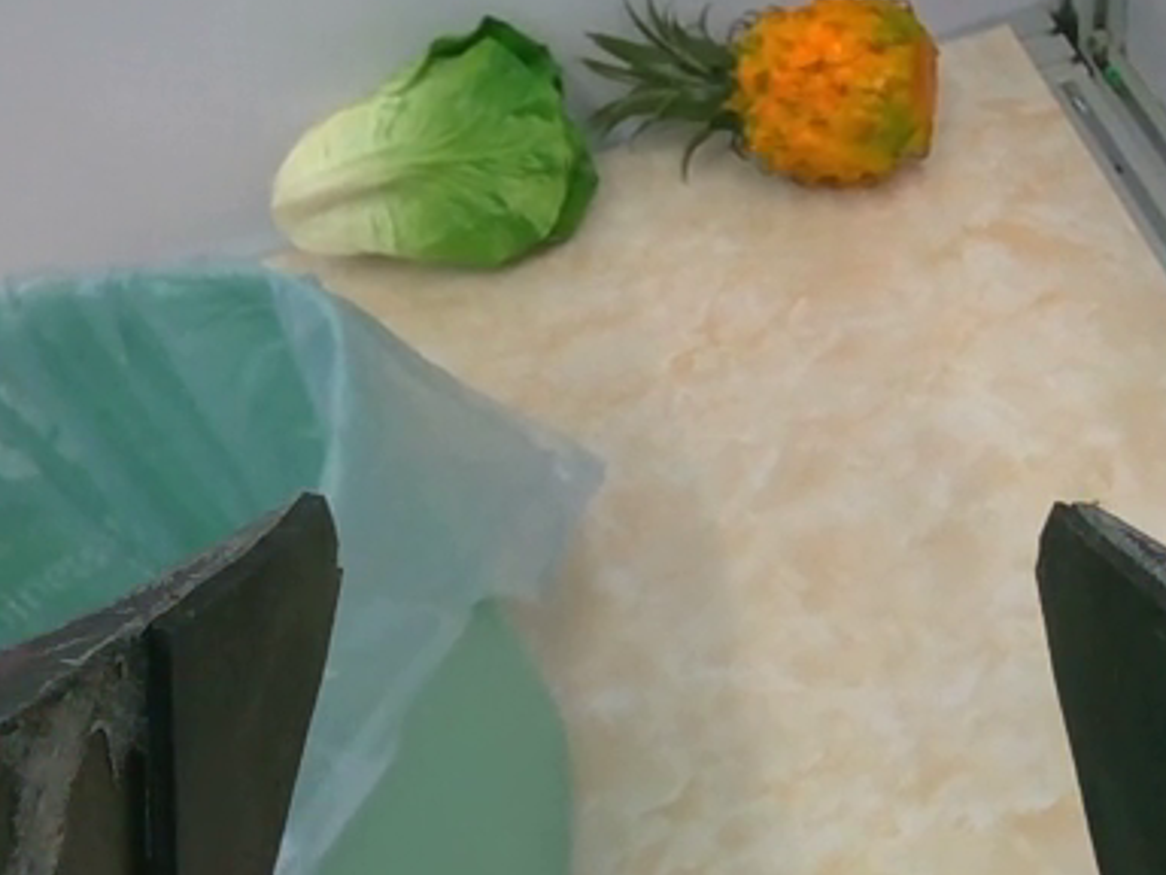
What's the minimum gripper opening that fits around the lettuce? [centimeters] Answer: 10.6 centimeters, roughly.
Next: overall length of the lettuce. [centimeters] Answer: It comes to about 17.0 centimeters.
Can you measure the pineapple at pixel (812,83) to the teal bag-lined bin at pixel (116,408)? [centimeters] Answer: ~37.3 centimeters
